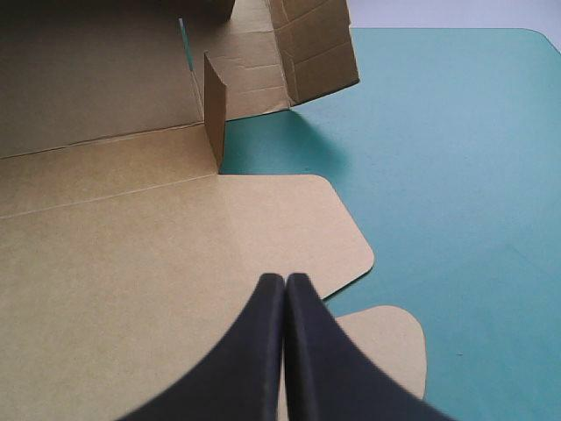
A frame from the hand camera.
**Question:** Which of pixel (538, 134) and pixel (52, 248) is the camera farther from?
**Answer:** pixel (538, 134)

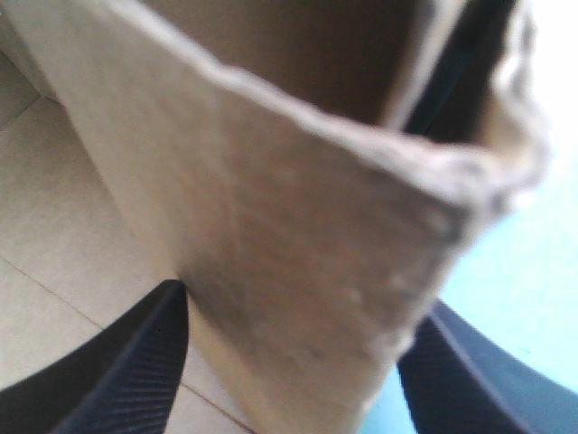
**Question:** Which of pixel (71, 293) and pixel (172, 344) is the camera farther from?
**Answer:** pixel (71, 293)

